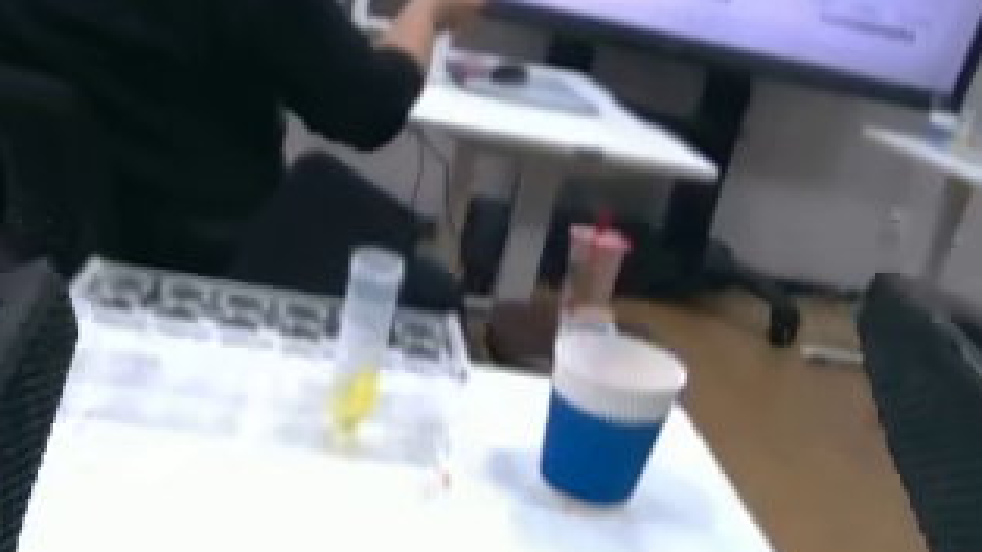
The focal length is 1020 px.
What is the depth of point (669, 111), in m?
3.314
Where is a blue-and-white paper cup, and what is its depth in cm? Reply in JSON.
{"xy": [619, 377], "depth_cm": 59.9}
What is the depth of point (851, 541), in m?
2.120
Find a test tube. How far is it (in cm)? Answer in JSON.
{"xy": [374, 261], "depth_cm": 60.1}
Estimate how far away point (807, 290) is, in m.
3.717
